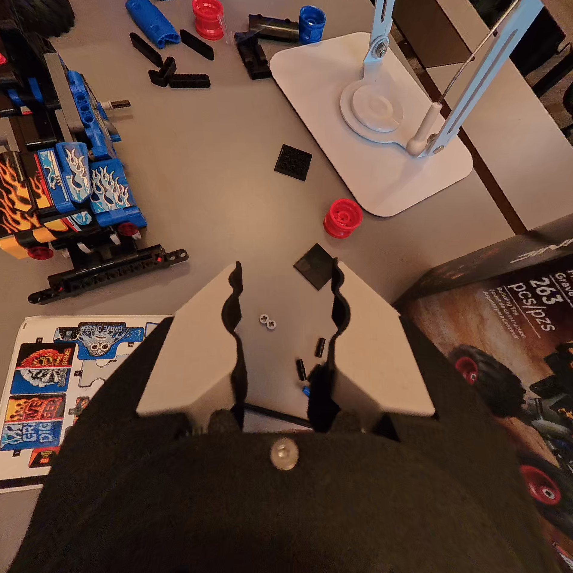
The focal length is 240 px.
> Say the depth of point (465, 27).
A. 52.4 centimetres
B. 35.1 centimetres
B
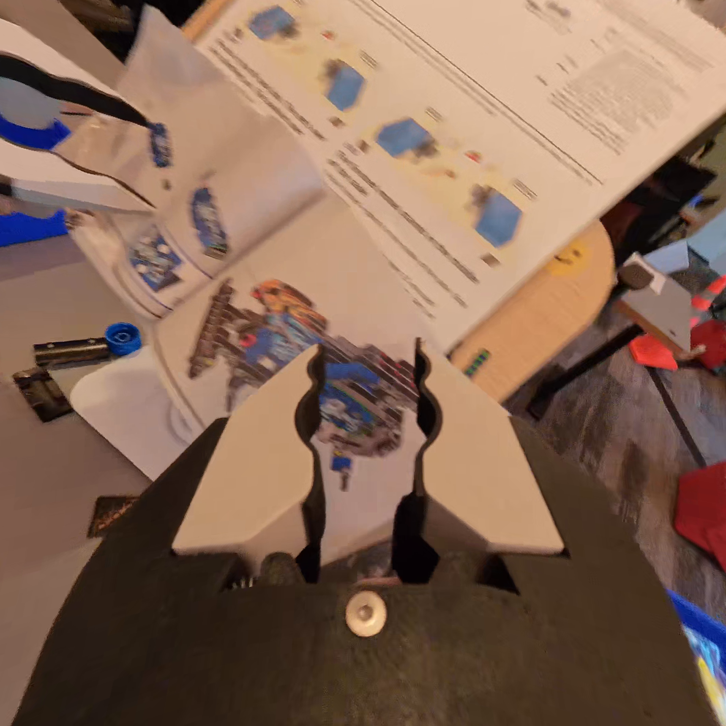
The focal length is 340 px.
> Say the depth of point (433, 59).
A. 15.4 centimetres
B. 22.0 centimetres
B
